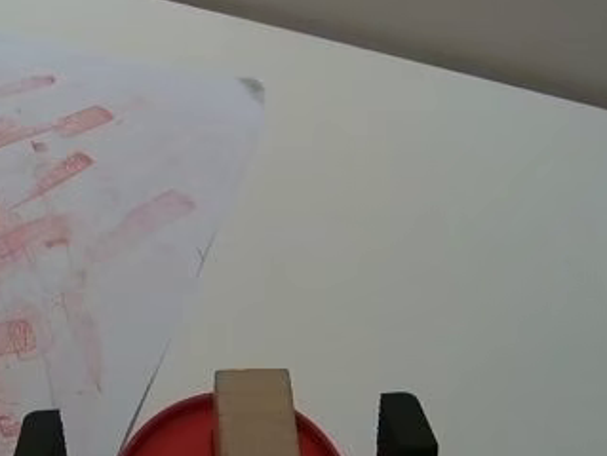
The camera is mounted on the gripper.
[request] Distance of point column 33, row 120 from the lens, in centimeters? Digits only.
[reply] 27.8
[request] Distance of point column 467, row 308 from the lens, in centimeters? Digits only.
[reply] 24.5
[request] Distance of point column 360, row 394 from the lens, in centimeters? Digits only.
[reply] 22.7
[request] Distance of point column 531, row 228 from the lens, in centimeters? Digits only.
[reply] 26.4
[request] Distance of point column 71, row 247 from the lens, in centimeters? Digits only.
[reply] 24.7
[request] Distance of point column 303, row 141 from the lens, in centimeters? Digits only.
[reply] 28.2
